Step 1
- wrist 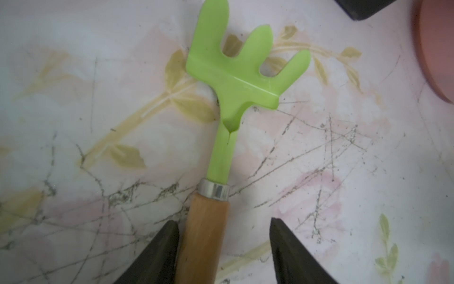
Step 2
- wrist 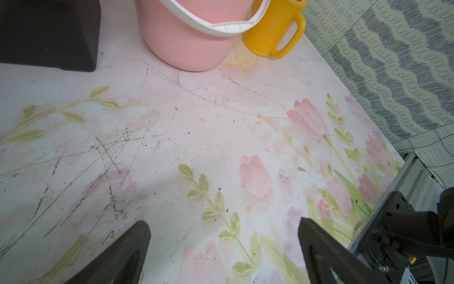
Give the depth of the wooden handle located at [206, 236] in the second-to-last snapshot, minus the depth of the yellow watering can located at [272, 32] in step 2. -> -0.270 metres.
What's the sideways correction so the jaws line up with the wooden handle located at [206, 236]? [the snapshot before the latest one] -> Left by 0.009 metres.
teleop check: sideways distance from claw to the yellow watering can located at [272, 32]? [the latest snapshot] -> Right by 0.108 metres.
